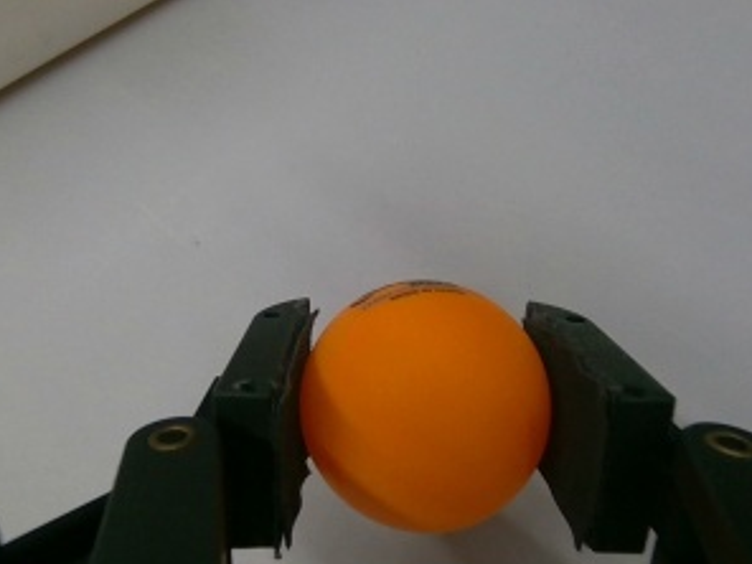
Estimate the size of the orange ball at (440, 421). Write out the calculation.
Physical size ≈ 3.3 cm
Opposite edges: (337, 318), (513, 494)
Apparent size = sqrt((513 - 337)^2 + (494 - 318)^2) = 249 px
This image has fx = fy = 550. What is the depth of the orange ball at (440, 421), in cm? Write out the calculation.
Depth = focal length * physical size / apparent size = 550 * 3.3 / 249 = 7.3 cm
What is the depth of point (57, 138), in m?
0.21
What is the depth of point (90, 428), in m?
0.15
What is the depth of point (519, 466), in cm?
7.2
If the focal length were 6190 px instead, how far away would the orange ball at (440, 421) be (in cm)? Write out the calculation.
Depth = focal length * physical size / apparent size = 6190 * 3.3 / 249 = 82.0 cm
